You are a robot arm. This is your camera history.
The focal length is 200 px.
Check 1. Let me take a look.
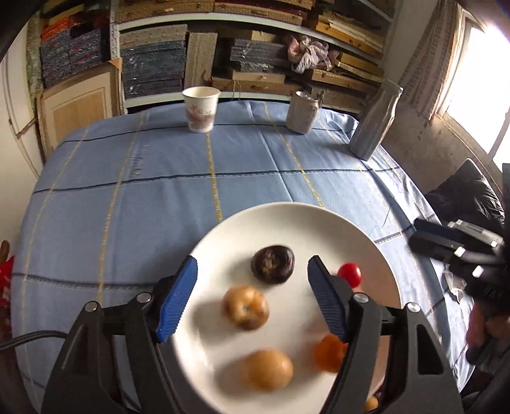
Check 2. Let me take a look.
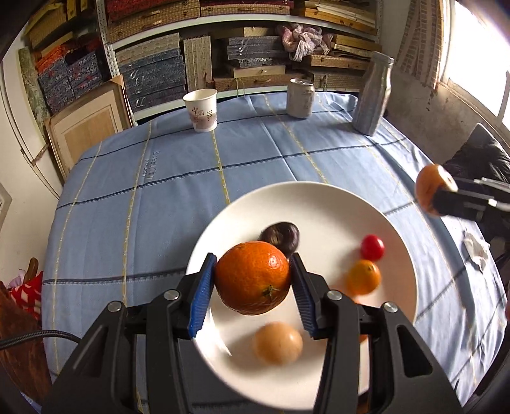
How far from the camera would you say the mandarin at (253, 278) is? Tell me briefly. The mandarin at (253, 278) lies at roughly 0.097 m from the camera.
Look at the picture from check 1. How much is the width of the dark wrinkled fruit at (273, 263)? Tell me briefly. Measured across, the dark wrinkled fruit at (273, 263) comes to 0.045 m.
